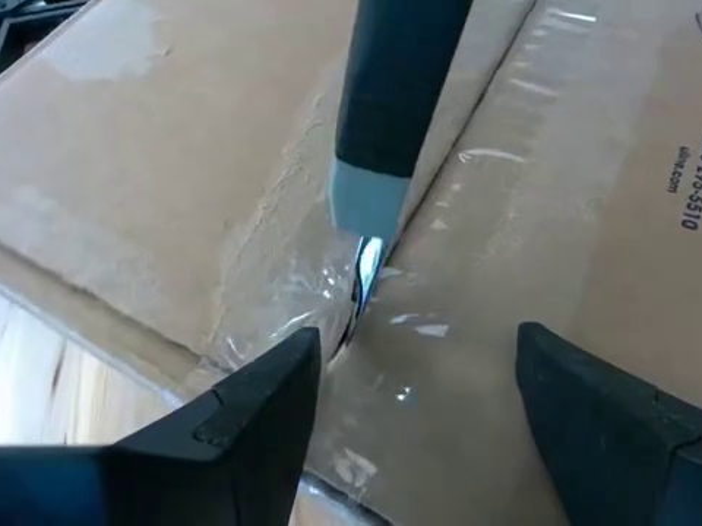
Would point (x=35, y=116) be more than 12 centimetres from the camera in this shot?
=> yes
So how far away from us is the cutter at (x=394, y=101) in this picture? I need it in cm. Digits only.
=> 7.6
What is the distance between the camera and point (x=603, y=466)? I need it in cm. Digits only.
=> 7.0
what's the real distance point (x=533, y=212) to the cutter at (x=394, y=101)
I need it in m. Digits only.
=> 0.065
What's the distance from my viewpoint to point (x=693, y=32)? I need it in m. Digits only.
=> 0.145
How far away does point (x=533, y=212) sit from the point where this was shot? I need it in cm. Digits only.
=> 12.4
